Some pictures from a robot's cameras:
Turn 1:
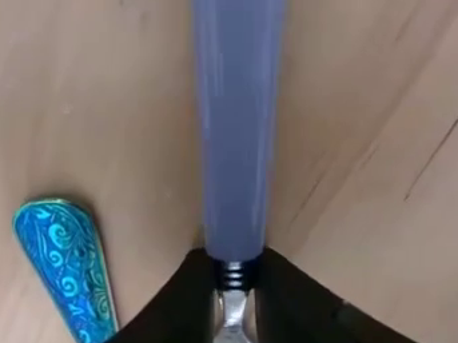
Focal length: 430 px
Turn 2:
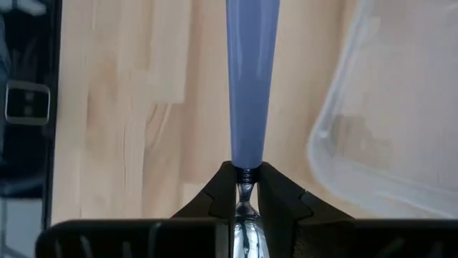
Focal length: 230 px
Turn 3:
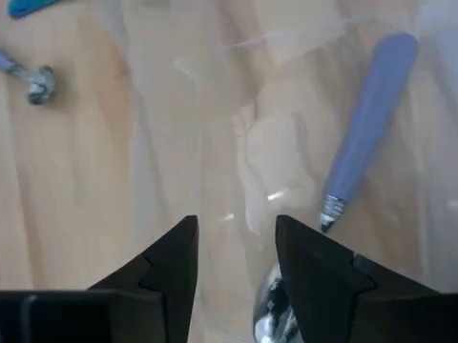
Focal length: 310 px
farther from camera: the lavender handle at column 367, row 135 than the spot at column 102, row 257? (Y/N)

N

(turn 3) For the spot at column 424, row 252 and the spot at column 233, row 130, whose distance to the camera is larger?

Farther: the spot at column 233, row 130

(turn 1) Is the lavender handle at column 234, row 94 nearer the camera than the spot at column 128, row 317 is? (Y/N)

Y

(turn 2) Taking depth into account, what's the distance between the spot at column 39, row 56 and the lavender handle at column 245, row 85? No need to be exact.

Somewhere around 0.35 meters.

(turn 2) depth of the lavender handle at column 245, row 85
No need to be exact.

It's about 0.08 meters away.

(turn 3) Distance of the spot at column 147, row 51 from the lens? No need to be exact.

I'd estimate 0.22 meters.

